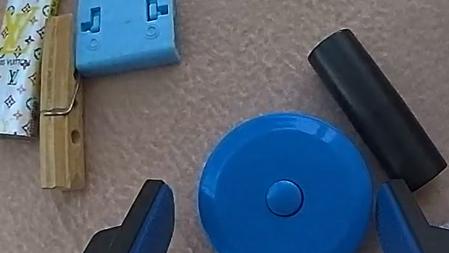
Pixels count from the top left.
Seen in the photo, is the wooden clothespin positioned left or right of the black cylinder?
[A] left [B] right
[A]
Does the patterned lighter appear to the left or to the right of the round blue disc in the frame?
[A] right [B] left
[B]
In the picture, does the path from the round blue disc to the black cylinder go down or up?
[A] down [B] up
[B]
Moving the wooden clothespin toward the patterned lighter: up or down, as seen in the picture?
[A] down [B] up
[B]
